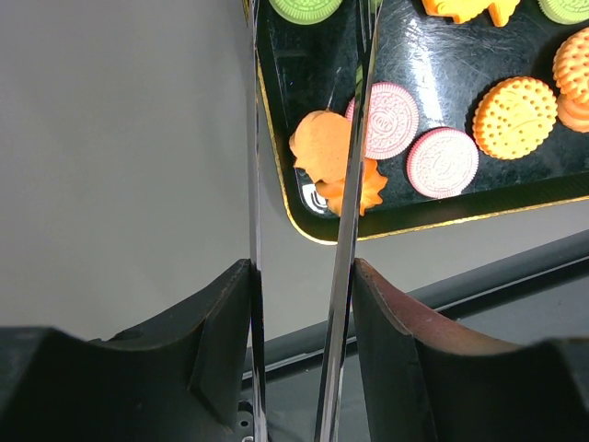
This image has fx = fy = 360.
Putting the orange cookie at column 516, row 114 and the pink cookie at column 393, row 122 in a lunchbox without changing their sideways order in the image, on which side does the orange cookie at column 516, row 114 end up: left or right? Format: JSON Answer: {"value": "right"}
If the wrist camera were rolled a half turn about its viewing axis before the shot, which side of the pink cookie at column 393, row 122 would the orange cookie at column 516, row 114 appear on, right or left? Format: JSON Answer: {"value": "left"}
With pixel x increasing to the right, is the tray at column 444, row 62's x-coordinate minus the image centre's x negative or positive? Format: JSON Answer: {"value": "positive"}
